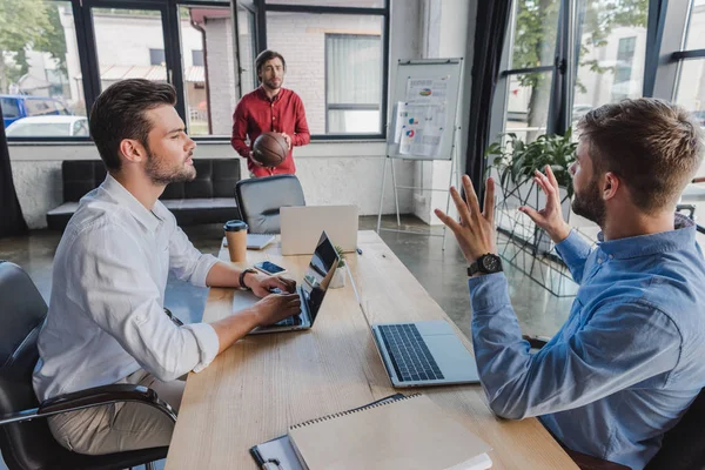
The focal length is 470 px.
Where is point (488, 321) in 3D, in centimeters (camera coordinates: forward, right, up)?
(97, 28, -18)

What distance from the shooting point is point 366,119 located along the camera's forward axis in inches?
227

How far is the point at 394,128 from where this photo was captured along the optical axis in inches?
182

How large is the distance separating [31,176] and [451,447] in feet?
17.9

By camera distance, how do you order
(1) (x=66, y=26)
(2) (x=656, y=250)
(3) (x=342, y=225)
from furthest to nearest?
(1) (x=66, y=26)
(3) (x=342, y=225)
(2) (x=656, y=250)

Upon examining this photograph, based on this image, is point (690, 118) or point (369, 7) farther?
point (369, 7)

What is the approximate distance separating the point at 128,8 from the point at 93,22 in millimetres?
382

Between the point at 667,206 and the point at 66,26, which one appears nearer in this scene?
the point at 667,206

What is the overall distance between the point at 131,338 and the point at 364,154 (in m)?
4.59

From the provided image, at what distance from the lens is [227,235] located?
1.85 meters

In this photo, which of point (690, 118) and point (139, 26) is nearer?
point (690, 118)

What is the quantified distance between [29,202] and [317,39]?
12.1 ft

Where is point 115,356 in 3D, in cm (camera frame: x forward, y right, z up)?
(127, -65, -33)

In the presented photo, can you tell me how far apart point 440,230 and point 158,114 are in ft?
13.0

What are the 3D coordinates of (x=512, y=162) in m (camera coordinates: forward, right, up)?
(3.60, 1.24, 0.56)

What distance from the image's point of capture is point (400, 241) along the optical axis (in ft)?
15.3

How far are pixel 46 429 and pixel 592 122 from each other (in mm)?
1540

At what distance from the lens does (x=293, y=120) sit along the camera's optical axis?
3.74m

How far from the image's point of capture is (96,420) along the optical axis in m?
1.21

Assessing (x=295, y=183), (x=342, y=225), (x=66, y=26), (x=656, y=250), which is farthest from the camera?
(x=66, y=26)

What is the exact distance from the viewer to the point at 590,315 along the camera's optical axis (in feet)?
3.06

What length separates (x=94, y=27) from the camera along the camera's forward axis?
4738 mm

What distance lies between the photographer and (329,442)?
83 cm
